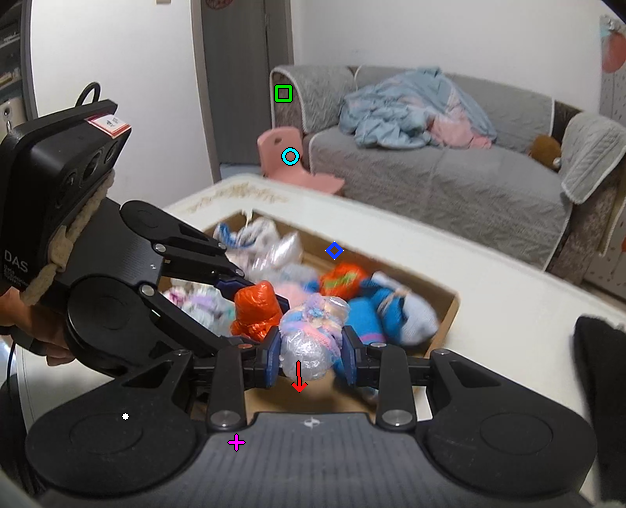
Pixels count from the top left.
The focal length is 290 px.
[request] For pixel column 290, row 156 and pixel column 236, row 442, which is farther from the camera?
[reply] Ranking pixel column 290, row 156 and pixel column 236, row 442 by depth, the farther comes out as pixel column 290, row 156.
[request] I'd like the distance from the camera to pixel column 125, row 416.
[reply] In this image, the depth of pixel column 125, row 416 is roughly 4.9 cm.
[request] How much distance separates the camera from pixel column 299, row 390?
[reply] The camera depth at pixel column 299, row 390 is 23.7 cm.
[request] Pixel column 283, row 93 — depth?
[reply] Pixel column 283, row 93 lies at roughly 120.9 cm from the camera.
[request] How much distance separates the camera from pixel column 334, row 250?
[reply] From where the picture was taken, pixel column 334, row 250 is about 34.2 cm away.
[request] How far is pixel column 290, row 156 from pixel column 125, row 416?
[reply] The vector from pixel column 290, row 156 to pixel column 125, row 416 has a length of 129.6 cm.
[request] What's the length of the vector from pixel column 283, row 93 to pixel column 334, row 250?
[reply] The segment joining pixel column 283, row 93 and pixel column 334, row 250 has a length of 119.6 cm.
